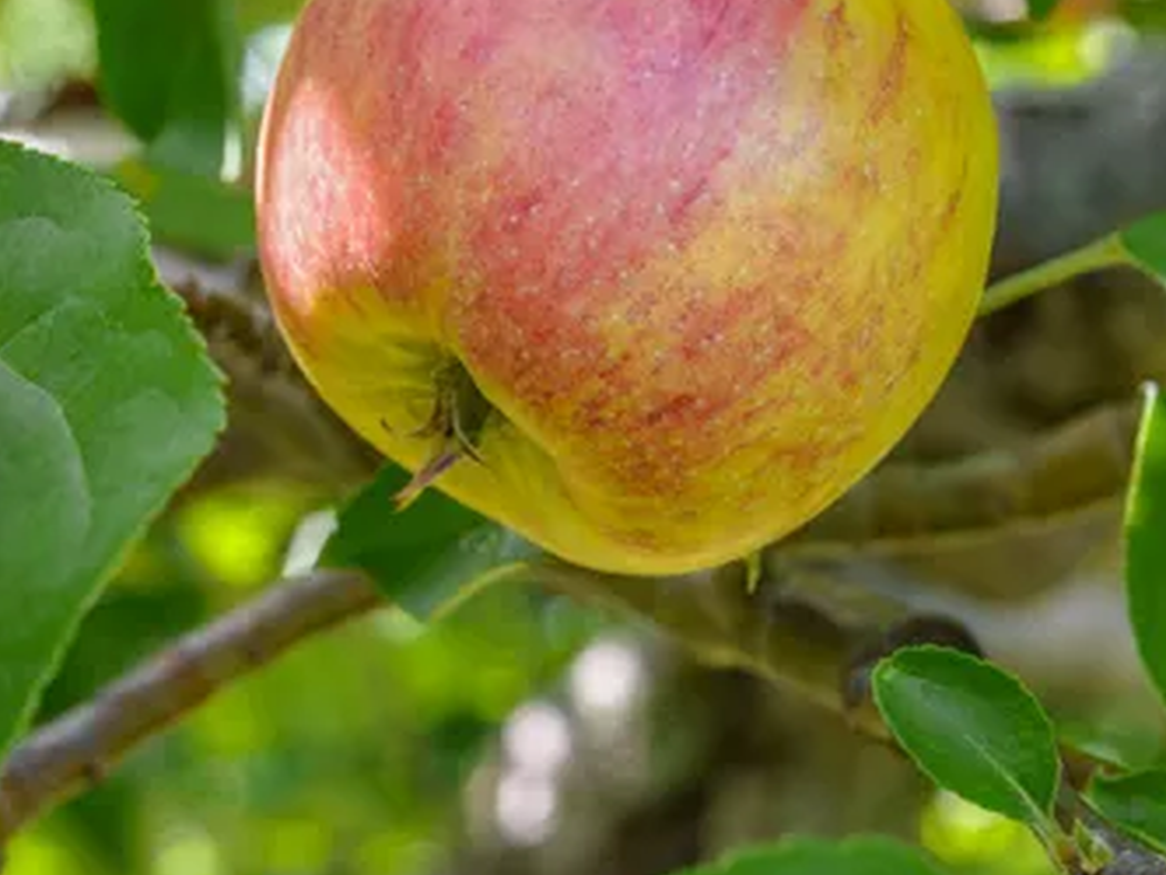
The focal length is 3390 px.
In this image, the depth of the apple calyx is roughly 0.336 m.
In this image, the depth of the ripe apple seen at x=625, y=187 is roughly 0.305 m.
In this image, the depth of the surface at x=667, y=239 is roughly 0.306 m.
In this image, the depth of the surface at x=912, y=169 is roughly 0.316 m.
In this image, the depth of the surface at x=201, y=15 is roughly 0.455 m.
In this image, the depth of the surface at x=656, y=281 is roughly 0.306 m.
